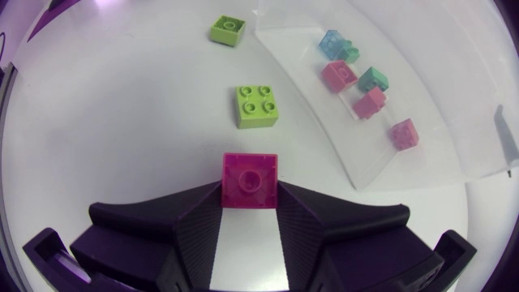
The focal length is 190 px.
Q: i want the lime brick near x=257, y=105 where the red brick near x=249, y=180 is. how far left/right, up/down and forward/back in camera terms?
A: Left by 6 mm, then down by 50 mm, then back by 42 mm
Q: Check this for me: is the lime brick near x=257, y=105 narrower than 60 mm?
A: Yes
